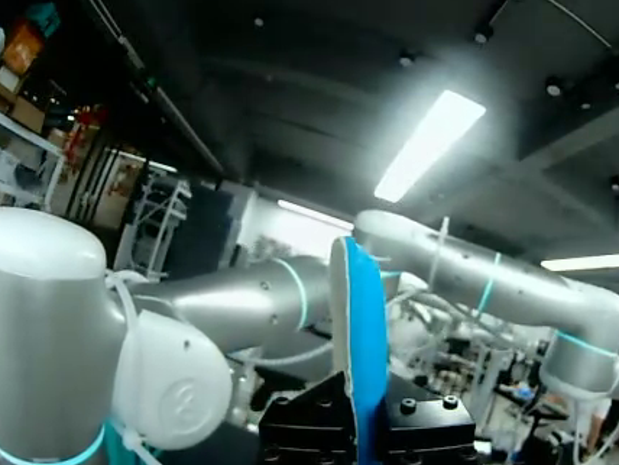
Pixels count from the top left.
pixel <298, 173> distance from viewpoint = 489 centimetres
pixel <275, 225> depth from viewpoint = 502 centimetres
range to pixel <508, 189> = 282 centimetres
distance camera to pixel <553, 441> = 111 centimetres
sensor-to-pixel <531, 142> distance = 198 centimetres
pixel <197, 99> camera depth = 336 centimetres
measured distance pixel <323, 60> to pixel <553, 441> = 345 centimetres
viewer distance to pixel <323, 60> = 245 centimetres
